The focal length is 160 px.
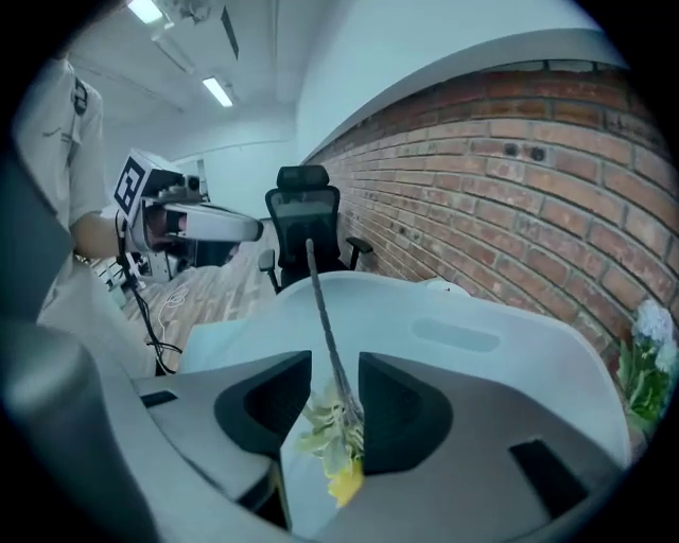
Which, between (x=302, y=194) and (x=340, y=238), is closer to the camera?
(x=302, y=194)

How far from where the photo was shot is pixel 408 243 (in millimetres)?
670

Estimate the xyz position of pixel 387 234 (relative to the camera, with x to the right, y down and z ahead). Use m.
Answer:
(0.261, -0.182, 0.815)

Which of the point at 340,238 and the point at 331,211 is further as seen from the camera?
the point at 340,238

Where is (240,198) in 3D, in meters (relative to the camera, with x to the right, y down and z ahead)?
(-2.401, -1.728, 3.376)

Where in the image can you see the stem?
(319,309)

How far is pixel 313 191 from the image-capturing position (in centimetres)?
101.0

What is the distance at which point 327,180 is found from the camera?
3.309 ft

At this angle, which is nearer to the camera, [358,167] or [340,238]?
[358,167]

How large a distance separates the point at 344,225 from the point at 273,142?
3329mm

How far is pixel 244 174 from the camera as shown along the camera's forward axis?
3.145 metres

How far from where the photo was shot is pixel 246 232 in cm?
14.4

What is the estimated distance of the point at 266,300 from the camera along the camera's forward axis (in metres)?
1.447

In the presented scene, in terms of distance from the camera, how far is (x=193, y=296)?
1.470 metres

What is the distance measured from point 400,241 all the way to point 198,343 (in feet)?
2.723

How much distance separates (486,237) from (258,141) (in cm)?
443.6

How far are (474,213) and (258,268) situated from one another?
2128 millimetres

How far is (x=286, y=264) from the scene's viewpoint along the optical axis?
1110 mm
